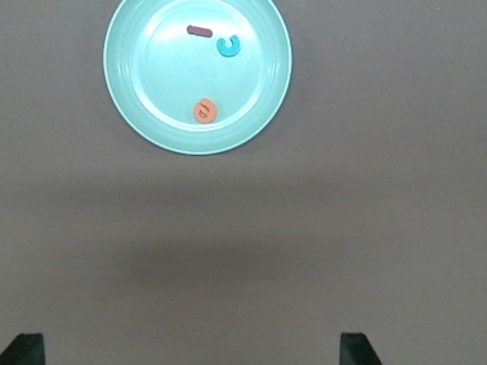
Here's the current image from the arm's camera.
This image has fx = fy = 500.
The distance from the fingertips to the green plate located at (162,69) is 41.3cm.
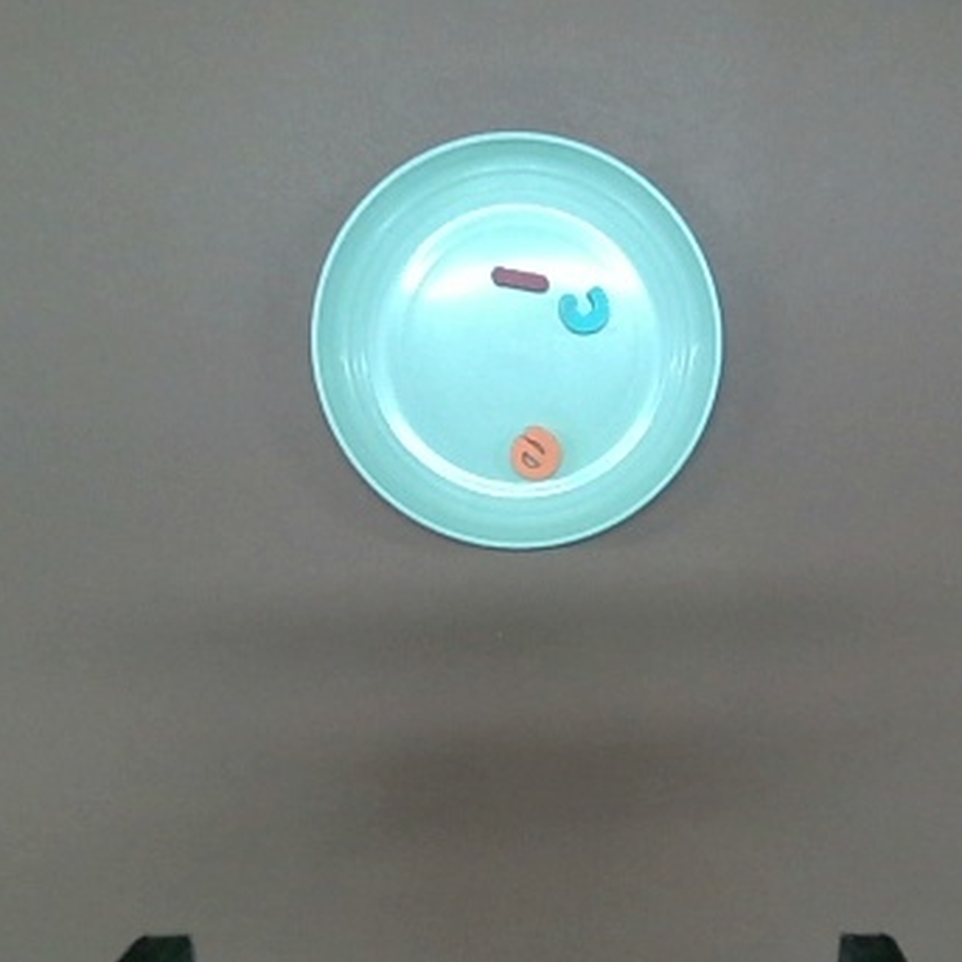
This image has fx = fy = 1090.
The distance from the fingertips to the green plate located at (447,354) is 41.4cm.
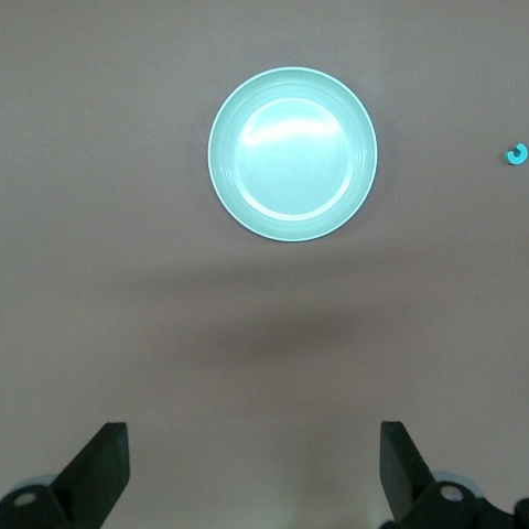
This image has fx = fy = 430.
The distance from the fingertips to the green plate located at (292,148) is 40.7cm.
